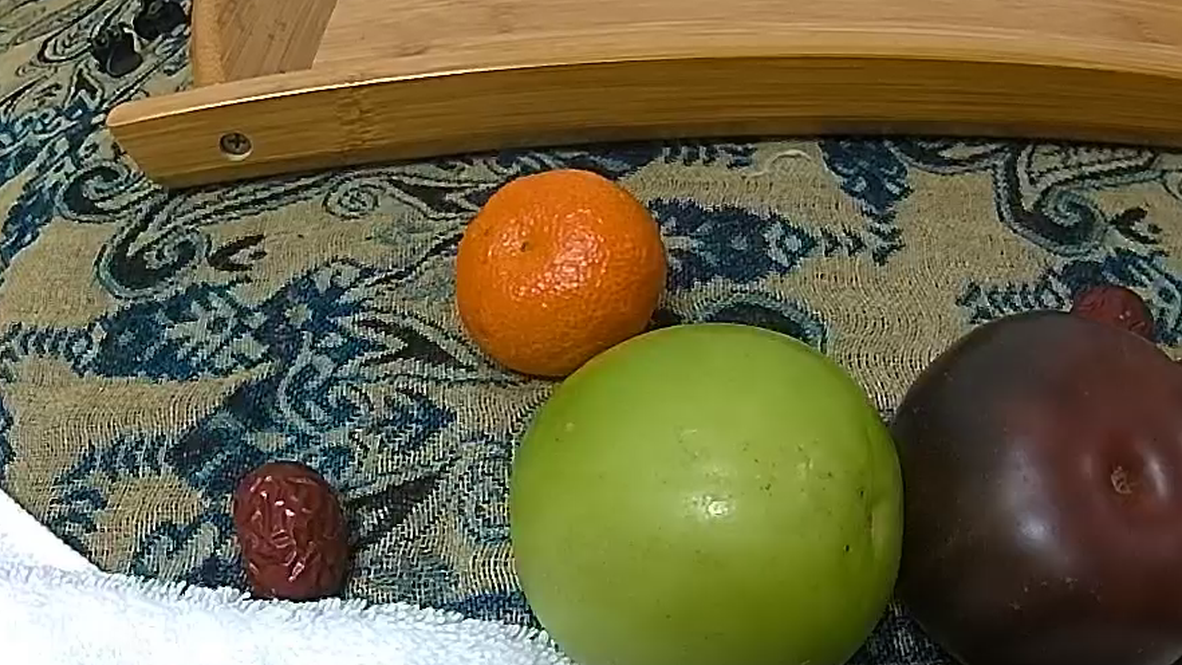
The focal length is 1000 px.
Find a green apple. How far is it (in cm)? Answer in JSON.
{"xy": [705, 514], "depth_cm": 12.9}
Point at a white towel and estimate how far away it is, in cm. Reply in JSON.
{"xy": [6, 626], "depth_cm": 16.3}
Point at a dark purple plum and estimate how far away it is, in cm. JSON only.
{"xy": [1064, 503], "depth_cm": 13.3}
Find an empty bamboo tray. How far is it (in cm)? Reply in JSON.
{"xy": [716, 103], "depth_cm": 22.6}
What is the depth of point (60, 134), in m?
0.278
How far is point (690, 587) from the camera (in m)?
0.130
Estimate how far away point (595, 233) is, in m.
0.180
